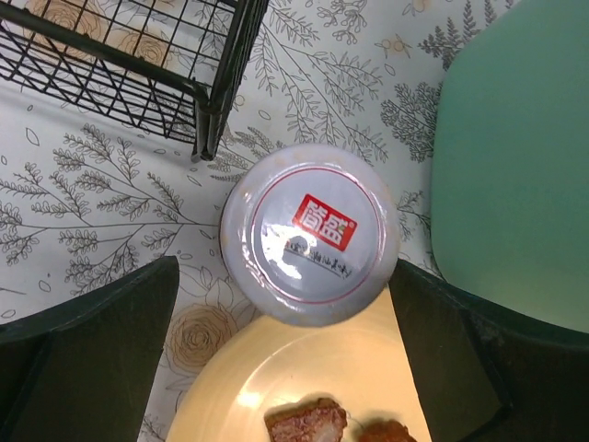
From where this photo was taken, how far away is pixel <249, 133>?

Approximately 8 inches.

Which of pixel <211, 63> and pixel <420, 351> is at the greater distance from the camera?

Pixel <211, 63>.

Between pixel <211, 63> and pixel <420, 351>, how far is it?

Approximately 7 inches.

